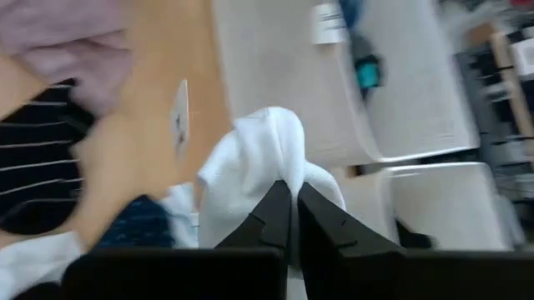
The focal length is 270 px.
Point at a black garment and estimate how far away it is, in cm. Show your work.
Position in the image: (48, 124)
Opposite edges: (47, 89), (47, 231)
Span in pixels = 231 − 89 = 142 px
Physical span ≈ 13.7 cm
Depth = focal length × physical span ÷ span in pixels = 270 × 13.7 ÷ 142 = 26.0 cm
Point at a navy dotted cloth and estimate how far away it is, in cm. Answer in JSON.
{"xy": [139, 229], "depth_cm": 28.9}
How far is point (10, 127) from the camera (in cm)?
24.4
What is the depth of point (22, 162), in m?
0.243
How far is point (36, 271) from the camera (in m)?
0.234
